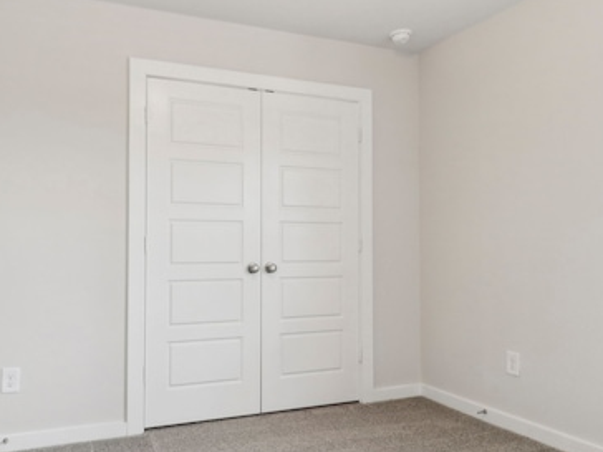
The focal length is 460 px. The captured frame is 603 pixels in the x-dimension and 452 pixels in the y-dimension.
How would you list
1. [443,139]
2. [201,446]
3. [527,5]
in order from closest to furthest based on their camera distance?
[201,446] < [527,5] < [443,139]

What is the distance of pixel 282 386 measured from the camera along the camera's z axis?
294 cm

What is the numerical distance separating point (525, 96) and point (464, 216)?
773mm

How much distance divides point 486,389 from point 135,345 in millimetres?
2116

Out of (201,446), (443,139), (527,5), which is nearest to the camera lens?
(201,446)

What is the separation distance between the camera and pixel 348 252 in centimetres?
320

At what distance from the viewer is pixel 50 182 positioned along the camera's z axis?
2.36 meters

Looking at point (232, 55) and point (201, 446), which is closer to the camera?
point (201, 446)

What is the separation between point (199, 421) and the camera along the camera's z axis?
105 inches

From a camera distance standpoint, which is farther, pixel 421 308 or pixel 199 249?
pixel 421 308

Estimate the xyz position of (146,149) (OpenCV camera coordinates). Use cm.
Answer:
(-90, -43, 259)

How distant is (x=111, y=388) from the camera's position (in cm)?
245

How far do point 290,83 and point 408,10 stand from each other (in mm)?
792

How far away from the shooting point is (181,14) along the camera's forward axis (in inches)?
108

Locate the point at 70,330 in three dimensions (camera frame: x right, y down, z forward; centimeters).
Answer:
(-126, 57, 237)

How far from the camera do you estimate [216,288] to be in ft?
9.09

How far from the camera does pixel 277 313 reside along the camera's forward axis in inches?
116

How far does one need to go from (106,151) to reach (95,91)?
34 centimetres

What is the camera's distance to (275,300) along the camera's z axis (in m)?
2.95

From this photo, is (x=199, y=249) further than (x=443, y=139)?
No

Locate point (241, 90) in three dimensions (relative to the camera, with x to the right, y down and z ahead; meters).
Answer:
(-0.39, -0.84, 2.88)

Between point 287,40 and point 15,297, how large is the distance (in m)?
2.24

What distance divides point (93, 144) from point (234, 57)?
103cm
